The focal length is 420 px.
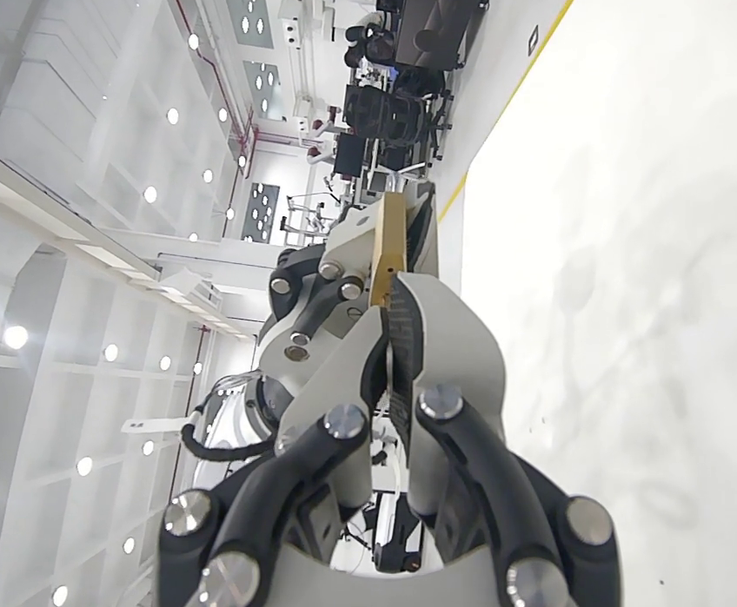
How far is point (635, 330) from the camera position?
0.235 m

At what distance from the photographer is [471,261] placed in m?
0.554

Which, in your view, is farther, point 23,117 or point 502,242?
point 23,117

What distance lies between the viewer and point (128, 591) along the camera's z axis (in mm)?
5651

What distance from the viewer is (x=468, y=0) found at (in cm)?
325.7

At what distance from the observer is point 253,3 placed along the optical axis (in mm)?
5831

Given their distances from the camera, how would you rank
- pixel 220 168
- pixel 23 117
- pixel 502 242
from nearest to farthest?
pixel 502 242
pixel 23 117
pixel 220 168

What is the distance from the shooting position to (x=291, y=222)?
698.0 cm

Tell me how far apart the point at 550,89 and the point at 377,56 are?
443.0cm

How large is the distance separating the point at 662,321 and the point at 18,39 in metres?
4.880

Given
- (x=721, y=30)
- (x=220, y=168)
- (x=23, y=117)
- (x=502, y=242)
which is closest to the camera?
(x=721, y=30)

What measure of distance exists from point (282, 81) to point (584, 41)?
289.20 inches

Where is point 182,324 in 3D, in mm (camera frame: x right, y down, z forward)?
(-2961, 316, 6704)

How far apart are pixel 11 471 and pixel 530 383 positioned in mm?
4934

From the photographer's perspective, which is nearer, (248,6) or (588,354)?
(588,354)

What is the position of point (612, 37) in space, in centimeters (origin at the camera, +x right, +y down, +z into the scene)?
(17.3, -18.8, 28.2)

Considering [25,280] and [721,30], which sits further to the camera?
[25,280]

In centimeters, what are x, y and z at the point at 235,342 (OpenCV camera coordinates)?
(-220.2, 63.6, 703.2)

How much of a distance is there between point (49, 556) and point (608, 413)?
5914mm

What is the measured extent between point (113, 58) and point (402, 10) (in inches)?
117.01

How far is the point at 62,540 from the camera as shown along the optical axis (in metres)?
4.377

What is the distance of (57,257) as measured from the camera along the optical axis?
3.897 metres

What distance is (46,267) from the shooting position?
12.539ft
